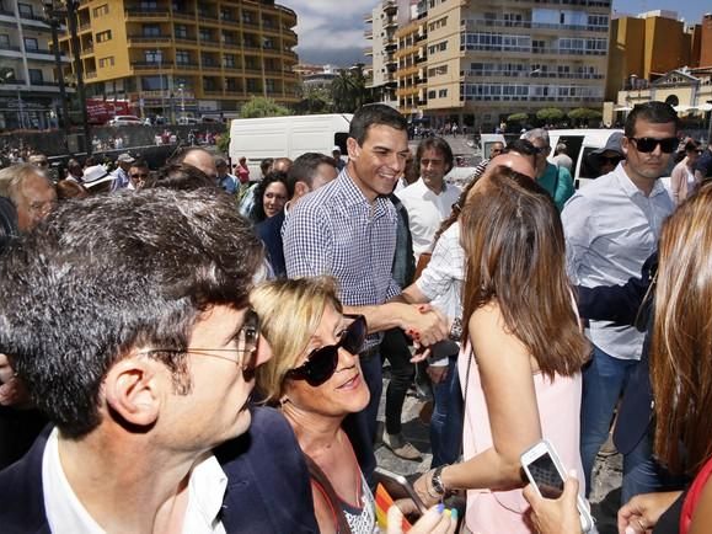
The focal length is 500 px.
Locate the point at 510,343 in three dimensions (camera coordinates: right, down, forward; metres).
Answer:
(0.50, 0.25, 1.62)

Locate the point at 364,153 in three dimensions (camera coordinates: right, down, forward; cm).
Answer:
(5, -68, 302)

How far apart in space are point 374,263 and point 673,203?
2.01 metres

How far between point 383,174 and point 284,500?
6.64ft

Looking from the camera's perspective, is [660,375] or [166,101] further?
[166,101]

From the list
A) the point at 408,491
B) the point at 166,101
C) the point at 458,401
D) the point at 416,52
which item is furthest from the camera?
the point at 416,52

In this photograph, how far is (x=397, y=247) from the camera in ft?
12.9

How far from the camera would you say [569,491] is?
1337 millimetres

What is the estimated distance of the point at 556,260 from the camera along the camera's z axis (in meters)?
1.80

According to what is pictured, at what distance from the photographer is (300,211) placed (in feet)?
8.91

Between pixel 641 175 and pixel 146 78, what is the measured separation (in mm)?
66102

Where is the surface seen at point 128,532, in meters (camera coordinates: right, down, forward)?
(-0.50, 0.59, 1.12)

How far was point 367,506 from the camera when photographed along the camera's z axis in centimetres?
174

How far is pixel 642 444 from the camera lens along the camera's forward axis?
2.27 m

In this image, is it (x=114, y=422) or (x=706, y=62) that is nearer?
(x=114, y=422)

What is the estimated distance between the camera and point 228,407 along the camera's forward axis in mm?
1138

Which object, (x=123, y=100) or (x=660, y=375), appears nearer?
(x=660, y=375)

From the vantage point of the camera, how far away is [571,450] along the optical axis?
183cm

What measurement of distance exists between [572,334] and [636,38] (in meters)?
83.1

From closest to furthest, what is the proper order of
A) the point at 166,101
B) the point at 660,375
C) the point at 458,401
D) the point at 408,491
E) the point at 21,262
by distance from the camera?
1. the point at 21,262
2. the point at 660,375
3. the point at 408,491
4. the point at 458,401
5. the point at 166,101

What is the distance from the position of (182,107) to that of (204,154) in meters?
56.7

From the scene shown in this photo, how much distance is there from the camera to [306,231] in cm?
265

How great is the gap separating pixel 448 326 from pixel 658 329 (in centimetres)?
109
